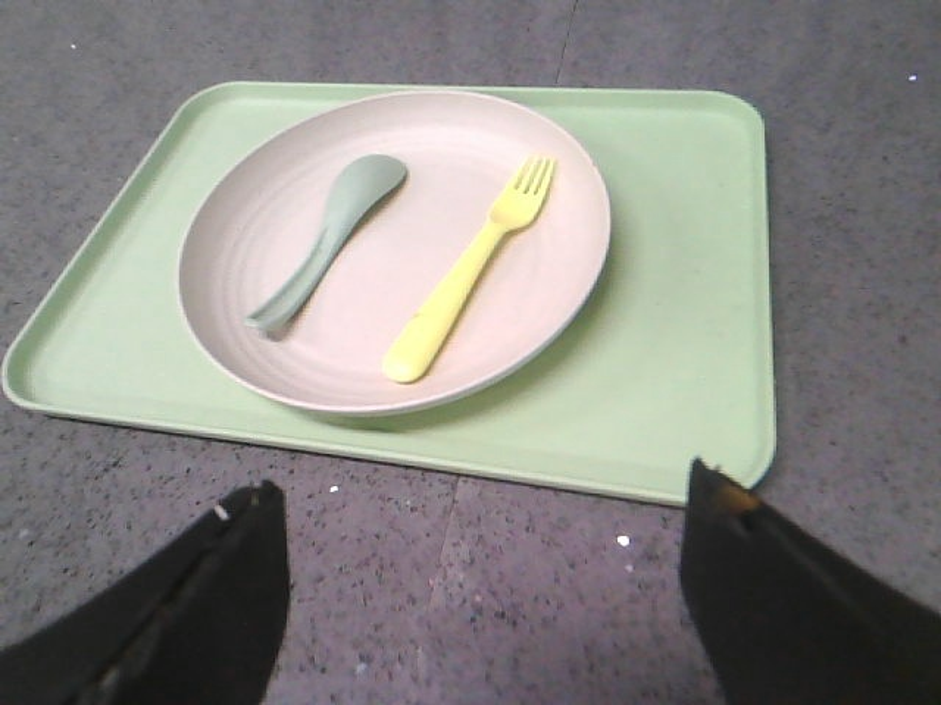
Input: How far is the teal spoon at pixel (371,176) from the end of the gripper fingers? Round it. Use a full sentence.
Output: The Euclidean distance from the gripper fingertips to the teal spoon at pixel (371,176) is 0.33 m.
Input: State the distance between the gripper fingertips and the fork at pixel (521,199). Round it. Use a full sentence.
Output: Distance from the claw tips to the fork at pixel (521,199) is estimated at 0.31 m.
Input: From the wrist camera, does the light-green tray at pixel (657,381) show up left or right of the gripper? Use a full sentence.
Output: Relative to the gripper, the light-green tray at pixel (657,381) is on the right.
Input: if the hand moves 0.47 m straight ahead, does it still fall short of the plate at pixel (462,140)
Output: No.
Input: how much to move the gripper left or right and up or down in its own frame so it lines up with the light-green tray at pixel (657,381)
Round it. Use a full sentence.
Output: In the gripper frame, pointing the fingers straight at the light-green tray at pixel (657,381) calls for a shift of 0.08 m to the right and 0.07 m down.
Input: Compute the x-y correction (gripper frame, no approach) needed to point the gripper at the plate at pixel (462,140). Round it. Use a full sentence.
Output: Pointing the fingers straight at the plate at pixel (462,140) calls for a shift of 0.01 m to the left and 0.03 m up.
